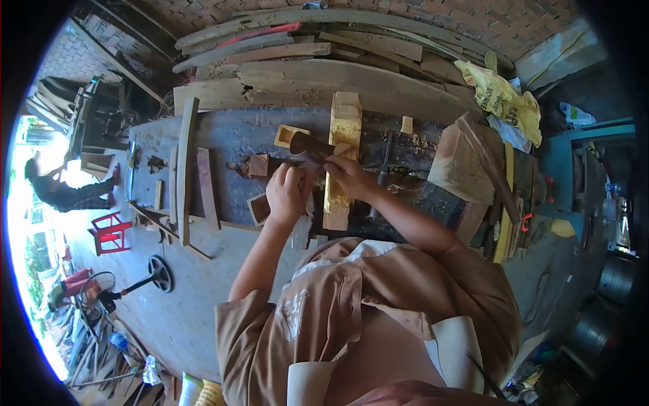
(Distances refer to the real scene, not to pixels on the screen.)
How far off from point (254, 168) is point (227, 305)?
0.440 m

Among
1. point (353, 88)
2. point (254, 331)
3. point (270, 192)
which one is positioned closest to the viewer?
point (254, 331)

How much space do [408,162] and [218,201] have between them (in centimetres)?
63.3

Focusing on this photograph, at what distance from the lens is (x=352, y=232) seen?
616 mm

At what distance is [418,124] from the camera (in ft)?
1.878

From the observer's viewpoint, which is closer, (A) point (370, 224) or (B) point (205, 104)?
(A) point (370, 224)

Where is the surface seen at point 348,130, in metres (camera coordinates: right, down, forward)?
(0.062, -0.208, 0.567)

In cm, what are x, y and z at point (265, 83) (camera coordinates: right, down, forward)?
(-29.8, -58.2, 85.9)

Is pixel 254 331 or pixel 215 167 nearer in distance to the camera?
pixel 254 331

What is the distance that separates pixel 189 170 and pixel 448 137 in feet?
2.809

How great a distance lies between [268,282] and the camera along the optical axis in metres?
0.358

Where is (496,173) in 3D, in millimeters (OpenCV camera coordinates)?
(428, -76, 391)

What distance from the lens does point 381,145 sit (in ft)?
1.938

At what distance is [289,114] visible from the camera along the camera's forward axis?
1.989 ft

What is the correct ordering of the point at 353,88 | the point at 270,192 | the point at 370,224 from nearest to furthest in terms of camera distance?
the point at 270,192 → the point at 370,224 → the point at 353,88

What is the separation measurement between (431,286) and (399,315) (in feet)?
0.231

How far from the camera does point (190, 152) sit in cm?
61.4

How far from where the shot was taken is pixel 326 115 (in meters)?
0.586

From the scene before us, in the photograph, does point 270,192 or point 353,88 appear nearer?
point 270,192

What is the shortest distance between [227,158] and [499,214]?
97.6cm

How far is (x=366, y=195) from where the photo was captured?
1.257ft

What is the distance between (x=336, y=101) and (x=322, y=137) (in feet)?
0.388

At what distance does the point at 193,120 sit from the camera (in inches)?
23.85
